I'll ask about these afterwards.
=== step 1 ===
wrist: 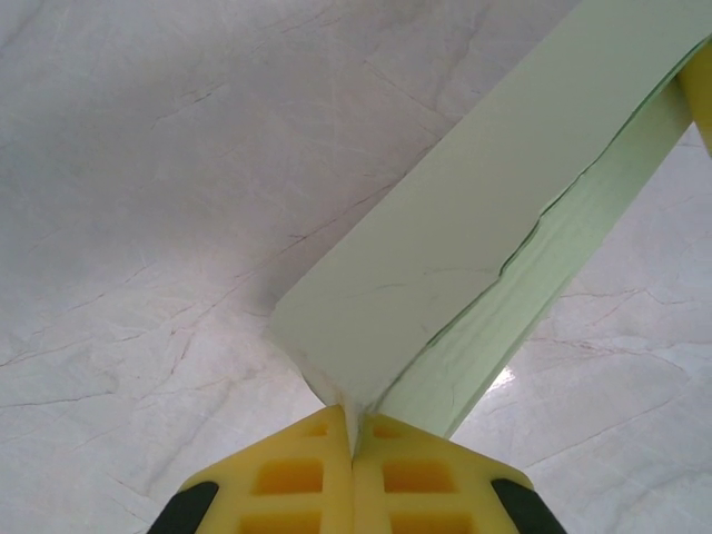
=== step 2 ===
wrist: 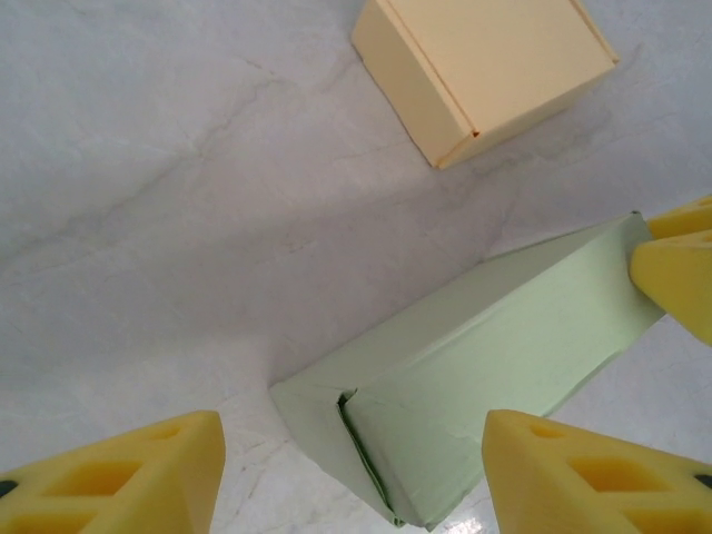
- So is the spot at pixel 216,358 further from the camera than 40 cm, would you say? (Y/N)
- N
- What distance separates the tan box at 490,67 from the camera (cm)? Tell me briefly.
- Looks like 25.6 cm.
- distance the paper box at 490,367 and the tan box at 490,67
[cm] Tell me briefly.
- Around 19.7 cm, point to point.
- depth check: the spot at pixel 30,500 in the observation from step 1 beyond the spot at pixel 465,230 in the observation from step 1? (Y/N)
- Y
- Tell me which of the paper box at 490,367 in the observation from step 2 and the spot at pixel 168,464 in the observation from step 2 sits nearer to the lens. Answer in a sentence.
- The spot at pixel 168,464 in the observation from step 2 is nearer the lens.
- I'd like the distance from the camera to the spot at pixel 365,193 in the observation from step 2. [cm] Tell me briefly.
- Close to 25.9 cm.
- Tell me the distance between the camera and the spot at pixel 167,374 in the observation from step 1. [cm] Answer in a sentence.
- The spot at pixel 167,374 in the observation from step 1 sits about 20.4 cm away.
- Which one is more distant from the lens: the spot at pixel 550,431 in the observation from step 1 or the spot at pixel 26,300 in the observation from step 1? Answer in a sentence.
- The spot at pixel 550,431 in the observation from step 1 is more distant.
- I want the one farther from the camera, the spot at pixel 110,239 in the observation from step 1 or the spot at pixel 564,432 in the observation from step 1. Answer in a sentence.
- It would be the spot at pixel 564,432 in the observation from step 1.
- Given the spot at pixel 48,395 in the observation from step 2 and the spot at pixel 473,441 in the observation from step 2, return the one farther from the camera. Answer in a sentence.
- That's the spot at pixel 48,395 in the observation from step 2.
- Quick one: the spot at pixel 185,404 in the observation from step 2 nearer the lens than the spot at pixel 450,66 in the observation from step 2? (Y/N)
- Y
